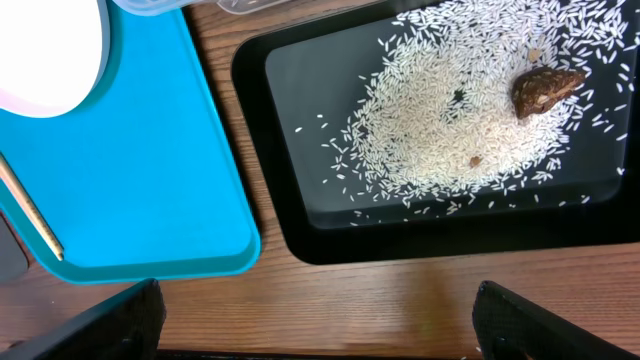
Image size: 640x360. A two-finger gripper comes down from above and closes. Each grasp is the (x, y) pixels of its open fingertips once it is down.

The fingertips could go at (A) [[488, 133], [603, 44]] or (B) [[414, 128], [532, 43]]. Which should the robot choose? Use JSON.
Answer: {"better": "A", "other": "misses"}

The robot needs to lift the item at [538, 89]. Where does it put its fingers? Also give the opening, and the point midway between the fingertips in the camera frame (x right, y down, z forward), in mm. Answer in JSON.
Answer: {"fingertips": [[490, 126], [592, 45]], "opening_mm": 73, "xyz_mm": [148, -61, 217]}

